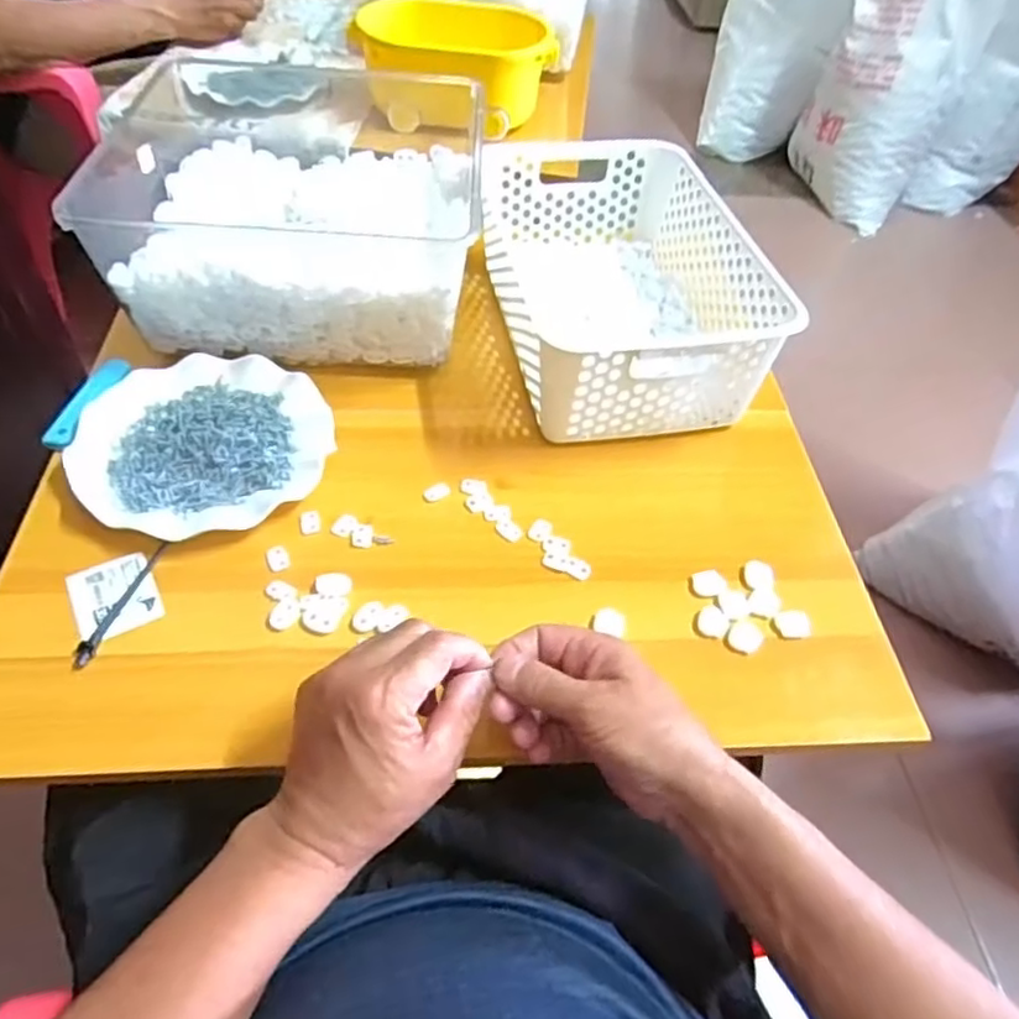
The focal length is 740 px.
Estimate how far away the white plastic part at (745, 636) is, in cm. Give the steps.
Endpoints: (725, 637), (764, 637)
Physical size ≈ 2.6 cm
Apparent size = 764 - 725 = 39 px
Distance = focal length * physical size / apparent size = 740 * 2.6 / 39 = 49.3 cm
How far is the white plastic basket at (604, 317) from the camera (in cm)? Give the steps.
Endpoints: (494, 294), (798, 296)
Physical size ≈ 27.3 cm
Apparent size = sqrt((798 - 494)^2 + (296 - 294)^2) = 304 px
Distance = focal length * physical size / apparent size = 740 * 27.3 / 304 = 66.5 cm
